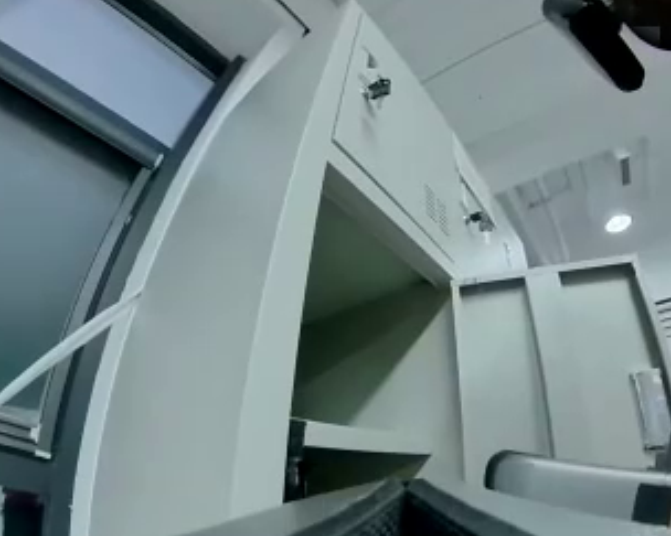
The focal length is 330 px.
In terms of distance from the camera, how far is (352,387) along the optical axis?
0.50 metres

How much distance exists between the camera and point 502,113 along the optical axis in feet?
5.77

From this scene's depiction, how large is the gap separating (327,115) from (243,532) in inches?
13.55

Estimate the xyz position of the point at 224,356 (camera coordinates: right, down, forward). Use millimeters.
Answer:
(-72, 55, 207)

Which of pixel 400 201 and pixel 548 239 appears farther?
pixel 548 239

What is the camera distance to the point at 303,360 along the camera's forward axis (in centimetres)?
61.7

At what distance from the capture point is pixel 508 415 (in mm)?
325

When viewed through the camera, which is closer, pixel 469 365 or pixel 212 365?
pixel 212 365

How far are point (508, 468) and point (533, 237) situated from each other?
248.93 inches

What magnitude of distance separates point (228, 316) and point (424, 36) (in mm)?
1827

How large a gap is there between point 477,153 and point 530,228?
4.18 meters

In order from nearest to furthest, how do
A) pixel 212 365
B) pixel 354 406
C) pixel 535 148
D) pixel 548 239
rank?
pixel 212 365
pixel 354 406
pixel 535 148
pixel 548 239

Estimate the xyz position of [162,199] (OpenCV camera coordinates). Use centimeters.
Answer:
(-48.3, -19.7, 91.1)

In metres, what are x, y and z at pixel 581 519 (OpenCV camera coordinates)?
(0.058, 0.060, 0.052)

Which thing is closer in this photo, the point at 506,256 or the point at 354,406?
the point at 354,406

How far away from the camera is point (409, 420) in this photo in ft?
1.32

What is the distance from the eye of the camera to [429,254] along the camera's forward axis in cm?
40.6

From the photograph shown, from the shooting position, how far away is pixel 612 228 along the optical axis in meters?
4.60

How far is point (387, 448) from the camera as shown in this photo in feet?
1.00

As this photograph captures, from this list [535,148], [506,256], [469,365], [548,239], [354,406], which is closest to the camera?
[469,365]

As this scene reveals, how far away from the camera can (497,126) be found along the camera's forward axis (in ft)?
6.02

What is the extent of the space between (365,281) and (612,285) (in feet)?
1.15

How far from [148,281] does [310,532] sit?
0.55 m
